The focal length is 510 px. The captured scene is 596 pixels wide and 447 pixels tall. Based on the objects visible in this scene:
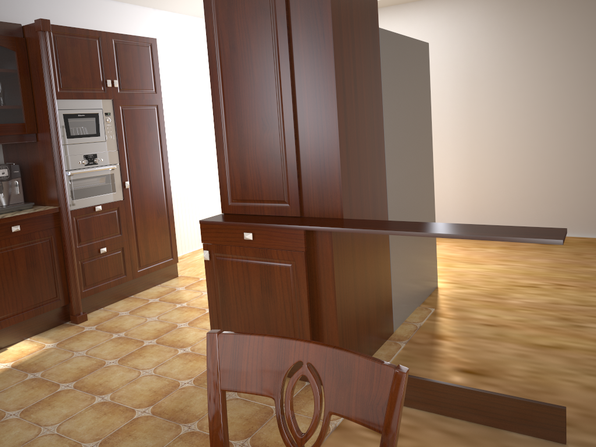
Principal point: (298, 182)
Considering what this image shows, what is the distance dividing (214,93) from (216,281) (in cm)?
99

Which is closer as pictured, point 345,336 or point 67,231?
point 345,336

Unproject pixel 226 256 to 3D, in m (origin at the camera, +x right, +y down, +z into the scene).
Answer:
(-0.36, 0.38, 2.62)

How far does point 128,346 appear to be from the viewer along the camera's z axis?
3.09 metres

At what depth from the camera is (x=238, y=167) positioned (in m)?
2.70

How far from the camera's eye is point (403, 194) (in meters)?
3.16

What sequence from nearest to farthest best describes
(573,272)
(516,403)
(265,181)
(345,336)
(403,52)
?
(516,403), (345,336), (265,181), (403,52), (573,272)

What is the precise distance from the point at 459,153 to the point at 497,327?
2.72 meters

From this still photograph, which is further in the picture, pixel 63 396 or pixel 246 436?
pixel 63 396

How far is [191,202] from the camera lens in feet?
17.8

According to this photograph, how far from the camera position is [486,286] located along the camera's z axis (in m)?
3.74

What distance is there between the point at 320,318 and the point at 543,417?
990 mm

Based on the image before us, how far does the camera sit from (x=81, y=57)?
11.9 ft

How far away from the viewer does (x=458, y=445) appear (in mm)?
1982

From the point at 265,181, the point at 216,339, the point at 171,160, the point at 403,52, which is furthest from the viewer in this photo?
the point at 171,160

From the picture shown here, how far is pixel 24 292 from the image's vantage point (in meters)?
3.28

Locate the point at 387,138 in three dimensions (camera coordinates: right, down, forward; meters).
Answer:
(0.51, -0.25, 2.94)

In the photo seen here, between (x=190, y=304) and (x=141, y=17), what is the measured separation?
9.03ft

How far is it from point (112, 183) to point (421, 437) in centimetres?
281

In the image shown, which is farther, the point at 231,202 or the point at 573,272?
the point at 573,272

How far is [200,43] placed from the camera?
5.53 metres

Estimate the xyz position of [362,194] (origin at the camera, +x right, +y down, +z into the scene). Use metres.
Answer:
(0.33, 0.06, 2.64)

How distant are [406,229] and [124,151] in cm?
258
